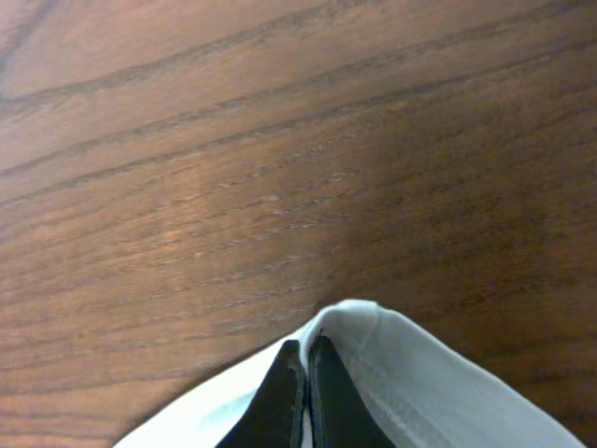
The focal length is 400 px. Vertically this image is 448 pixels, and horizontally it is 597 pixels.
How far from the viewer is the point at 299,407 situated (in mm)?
70

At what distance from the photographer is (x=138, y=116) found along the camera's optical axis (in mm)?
128

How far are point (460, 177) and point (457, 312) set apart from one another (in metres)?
0.030

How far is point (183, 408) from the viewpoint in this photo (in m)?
0.116

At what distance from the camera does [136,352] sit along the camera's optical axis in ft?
0.409

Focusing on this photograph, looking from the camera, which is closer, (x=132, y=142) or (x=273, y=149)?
(x=273, y=149)

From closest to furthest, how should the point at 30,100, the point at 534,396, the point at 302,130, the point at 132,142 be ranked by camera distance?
the point at 534,396
the point at 302,130
the point at 132,142
the point at 30,100

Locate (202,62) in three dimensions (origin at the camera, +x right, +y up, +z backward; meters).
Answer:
(-0.028, 0.048, -0.119)

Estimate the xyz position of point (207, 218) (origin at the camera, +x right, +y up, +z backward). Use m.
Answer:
(-0.026, 0.002, -0.116)

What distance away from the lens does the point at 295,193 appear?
10.5 centimetres

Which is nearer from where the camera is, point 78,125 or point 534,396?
point 534,396

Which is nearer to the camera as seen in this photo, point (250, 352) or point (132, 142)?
point (250, 352)

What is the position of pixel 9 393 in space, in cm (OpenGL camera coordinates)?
(-10.5, -6.2, -14.8)

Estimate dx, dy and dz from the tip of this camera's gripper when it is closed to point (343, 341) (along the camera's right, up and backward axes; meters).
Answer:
(0.009, 0.006, -0.002)

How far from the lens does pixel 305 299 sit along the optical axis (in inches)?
4.03

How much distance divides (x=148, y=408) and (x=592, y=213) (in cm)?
12.6

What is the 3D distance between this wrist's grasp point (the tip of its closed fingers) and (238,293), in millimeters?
29

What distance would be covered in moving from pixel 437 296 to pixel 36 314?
0.136 meters

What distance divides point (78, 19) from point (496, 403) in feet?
0.563

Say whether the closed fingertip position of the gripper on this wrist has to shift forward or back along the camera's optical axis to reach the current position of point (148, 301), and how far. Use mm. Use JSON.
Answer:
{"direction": "forward", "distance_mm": 28}

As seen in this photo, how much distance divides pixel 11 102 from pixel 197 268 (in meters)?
0.107

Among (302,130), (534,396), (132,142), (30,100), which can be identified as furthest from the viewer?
(30,100)

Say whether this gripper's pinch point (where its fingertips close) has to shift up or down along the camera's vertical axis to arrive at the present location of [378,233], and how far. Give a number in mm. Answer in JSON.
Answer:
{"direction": "up", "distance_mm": 32}

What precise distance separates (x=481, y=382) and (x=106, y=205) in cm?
11.9

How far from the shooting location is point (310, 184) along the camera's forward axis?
103mm

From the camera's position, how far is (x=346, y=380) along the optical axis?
0.072 m

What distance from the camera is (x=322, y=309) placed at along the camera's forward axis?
0.100 meters
